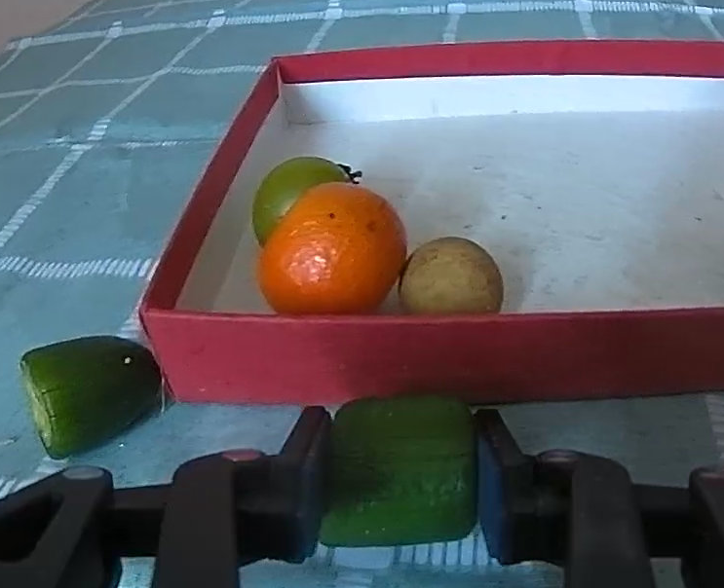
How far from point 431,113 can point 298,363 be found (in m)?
0.18

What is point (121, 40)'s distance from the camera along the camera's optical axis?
1.671 ft

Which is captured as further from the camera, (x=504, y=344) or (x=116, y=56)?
(x=116, y=56)

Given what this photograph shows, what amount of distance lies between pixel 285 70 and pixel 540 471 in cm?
26.2

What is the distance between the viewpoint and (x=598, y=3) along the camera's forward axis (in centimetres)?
46.7

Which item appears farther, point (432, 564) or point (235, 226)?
point (235, 226)

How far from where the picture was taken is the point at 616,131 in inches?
11.75

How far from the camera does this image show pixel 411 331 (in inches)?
6.65

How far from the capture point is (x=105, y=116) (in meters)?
0.38

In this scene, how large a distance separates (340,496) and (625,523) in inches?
2.64

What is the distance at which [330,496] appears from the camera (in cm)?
13.6

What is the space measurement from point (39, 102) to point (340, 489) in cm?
38.0

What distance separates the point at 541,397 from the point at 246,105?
16.7 centimetres

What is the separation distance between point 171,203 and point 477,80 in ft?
0.48

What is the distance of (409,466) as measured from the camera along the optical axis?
0.451ft

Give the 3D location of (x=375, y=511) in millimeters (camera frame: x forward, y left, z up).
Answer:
(137, -2, -42)

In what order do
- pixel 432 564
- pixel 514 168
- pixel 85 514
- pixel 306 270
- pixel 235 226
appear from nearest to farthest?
pixel 85 514 → pixel 432 564 → pixel 306 270 → pixel 235 226 → pixel 514 168

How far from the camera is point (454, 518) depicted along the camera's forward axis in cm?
13.9

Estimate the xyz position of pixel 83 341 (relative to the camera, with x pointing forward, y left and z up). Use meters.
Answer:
(0.188, 0.076, -0.013)

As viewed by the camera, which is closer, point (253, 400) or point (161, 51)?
point (253, 400)

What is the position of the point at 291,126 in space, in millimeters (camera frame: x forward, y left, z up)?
(331, 33, 78)

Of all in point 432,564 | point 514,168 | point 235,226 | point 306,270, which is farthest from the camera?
point 514,168

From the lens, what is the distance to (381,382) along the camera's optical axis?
183 millimetres
